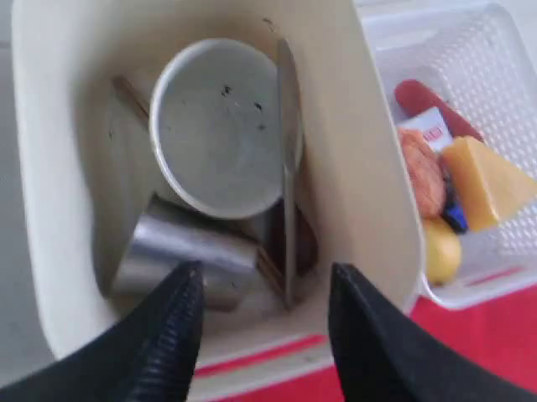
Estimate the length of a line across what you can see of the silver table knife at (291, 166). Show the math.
Actual size ≈ 17.5 cm
Endpoints: (288, 43), (295, 275)
Apparent size = √((295 − 288)² + (275 − 43)²) = 232 px
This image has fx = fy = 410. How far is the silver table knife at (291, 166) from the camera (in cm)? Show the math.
Distance = focal length × actual size / apparent size = 410 × 17.5 / 232 = 30.9 cm
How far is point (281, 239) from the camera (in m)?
0.329
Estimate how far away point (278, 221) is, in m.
0.332
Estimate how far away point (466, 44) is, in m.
0.362
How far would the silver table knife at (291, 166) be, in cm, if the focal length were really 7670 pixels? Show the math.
Distance = focal length × actual size / apparent size = 7670 × 17.5 / 232 = 578.6 cm
